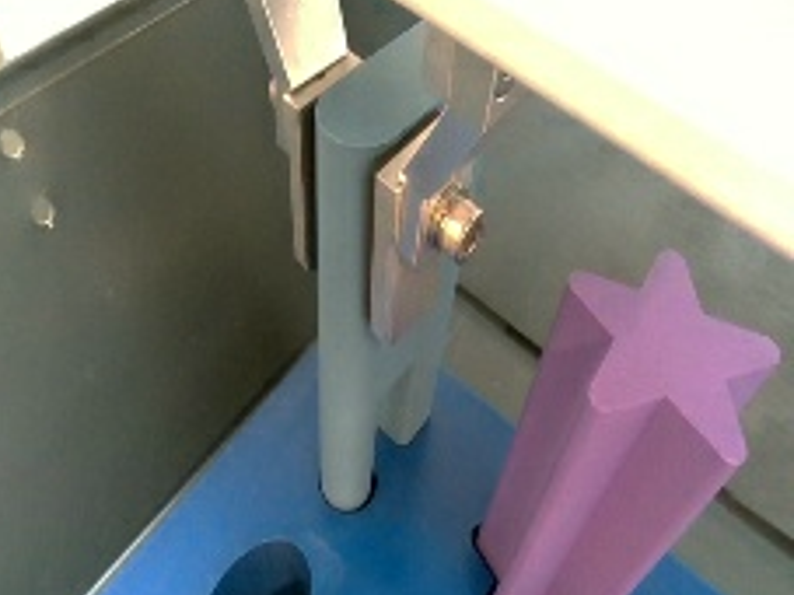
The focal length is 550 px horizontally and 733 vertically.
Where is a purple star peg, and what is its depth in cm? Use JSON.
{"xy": [631, 425], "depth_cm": 11.8}
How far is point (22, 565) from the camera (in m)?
0.23
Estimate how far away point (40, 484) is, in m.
0.22
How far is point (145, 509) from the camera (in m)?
0.26
